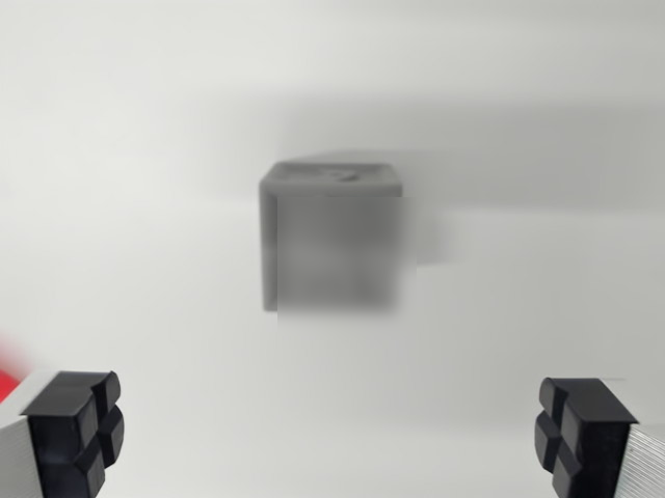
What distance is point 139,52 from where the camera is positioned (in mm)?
234

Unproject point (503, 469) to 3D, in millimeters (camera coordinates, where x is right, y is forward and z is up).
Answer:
(91, 296, -123)

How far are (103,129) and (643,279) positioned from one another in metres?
0.270

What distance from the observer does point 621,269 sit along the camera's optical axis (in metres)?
0.263

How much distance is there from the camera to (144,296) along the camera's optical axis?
26.7 cm

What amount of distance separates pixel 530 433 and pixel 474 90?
18.5 cm

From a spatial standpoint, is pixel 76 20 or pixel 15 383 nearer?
pixel 76 20

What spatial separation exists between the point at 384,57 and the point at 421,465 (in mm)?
216

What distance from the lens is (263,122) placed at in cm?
24.3

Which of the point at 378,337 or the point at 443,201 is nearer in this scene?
the point at 443,201

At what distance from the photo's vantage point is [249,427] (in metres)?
0.289

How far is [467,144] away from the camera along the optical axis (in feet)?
0.806

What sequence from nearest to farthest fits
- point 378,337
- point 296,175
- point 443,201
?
1. point 296,175
2. point 443,201
3. point 378,337

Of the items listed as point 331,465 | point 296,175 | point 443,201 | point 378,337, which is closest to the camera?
point 296,175

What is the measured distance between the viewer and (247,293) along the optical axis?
0.875ft

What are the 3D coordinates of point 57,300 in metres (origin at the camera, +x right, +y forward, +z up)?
(-0.143, 0.268, -0.025)

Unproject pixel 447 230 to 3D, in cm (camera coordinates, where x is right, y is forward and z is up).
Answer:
(5.2, 25.8, 1.0)

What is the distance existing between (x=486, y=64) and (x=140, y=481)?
0.934 feet

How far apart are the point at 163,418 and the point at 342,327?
0.363 feet

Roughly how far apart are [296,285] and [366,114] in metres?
0.088

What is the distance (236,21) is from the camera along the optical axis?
0.757 feet

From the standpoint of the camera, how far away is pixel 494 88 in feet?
0.783

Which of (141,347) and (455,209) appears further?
(141,347)
